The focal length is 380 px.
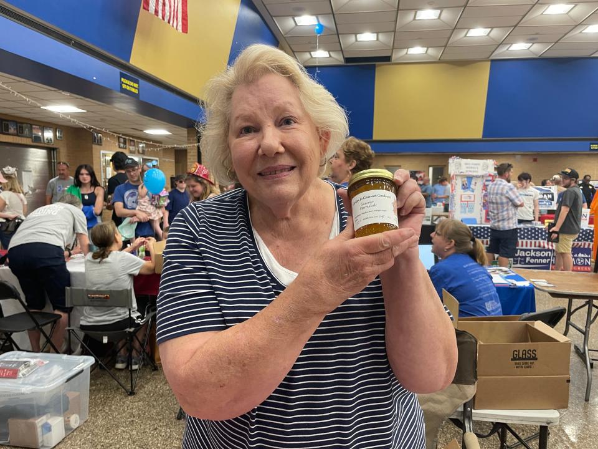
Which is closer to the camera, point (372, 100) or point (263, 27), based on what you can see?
point (263, 27)

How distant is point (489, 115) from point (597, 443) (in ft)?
35.8

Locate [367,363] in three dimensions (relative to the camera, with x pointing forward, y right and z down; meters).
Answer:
(0.81, 0.15, 0.30)

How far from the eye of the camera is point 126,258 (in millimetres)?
3027

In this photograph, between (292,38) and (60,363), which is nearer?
(60,363)

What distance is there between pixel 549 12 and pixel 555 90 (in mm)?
3897

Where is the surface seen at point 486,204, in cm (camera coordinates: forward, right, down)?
(720, 356, -39)

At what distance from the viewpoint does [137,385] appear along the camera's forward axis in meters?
3.04

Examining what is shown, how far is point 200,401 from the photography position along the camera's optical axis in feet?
2.23

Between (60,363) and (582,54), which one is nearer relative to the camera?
(60,363)

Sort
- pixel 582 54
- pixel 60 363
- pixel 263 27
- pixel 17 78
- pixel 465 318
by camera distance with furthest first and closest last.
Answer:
pixel 582 54 → pixel 263 27 → pixel 17 78 → pixel 60 363 → pixel 465 318

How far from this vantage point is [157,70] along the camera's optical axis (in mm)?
5105

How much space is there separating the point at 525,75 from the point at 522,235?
7.23 m

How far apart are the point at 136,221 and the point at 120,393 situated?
81.1 inches

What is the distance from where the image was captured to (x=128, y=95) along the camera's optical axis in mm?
4625

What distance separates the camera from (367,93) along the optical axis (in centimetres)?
1188

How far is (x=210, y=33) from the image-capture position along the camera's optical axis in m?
6.23

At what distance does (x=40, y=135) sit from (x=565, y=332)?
37.9 ft

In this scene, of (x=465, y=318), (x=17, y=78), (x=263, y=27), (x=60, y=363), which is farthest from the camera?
(x=263, y=27)

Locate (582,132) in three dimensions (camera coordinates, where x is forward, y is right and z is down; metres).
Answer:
(11.28, 8.47, -2.74)

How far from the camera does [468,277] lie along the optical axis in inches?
98.5

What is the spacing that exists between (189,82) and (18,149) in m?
6.05

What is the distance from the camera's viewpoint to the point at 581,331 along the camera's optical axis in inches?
123
